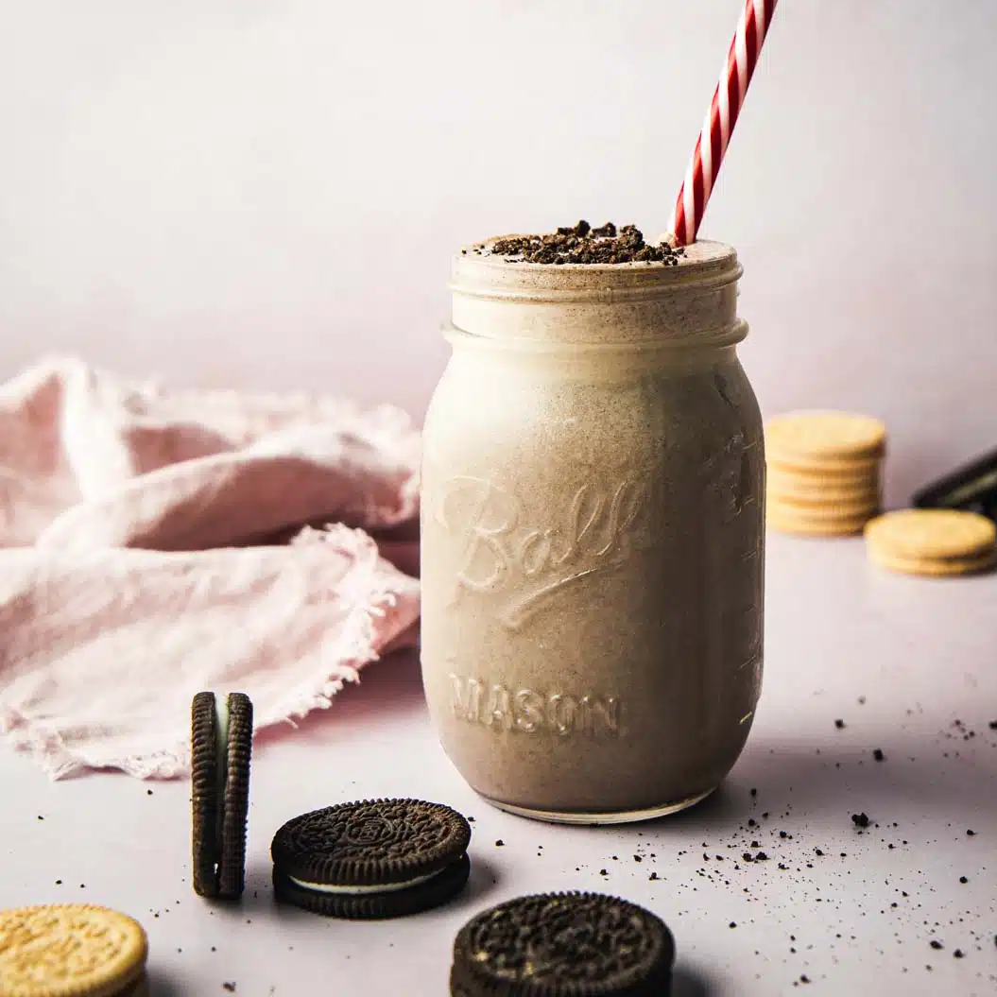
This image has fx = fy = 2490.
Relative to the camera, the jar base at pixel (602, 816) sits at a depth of 613 millimeters.
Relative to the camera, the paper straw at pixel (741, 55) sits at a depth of 601 millimeters.
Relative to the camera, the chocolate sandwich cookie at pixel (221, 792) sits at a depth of 577 millimeters.
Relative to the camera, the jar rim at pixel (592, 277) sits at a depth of 579 millimeters.
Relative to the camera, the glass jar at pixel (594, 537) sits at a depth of 588 millimeters.
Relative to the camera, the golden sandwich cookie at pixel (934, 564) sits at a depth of 815 millimeters.
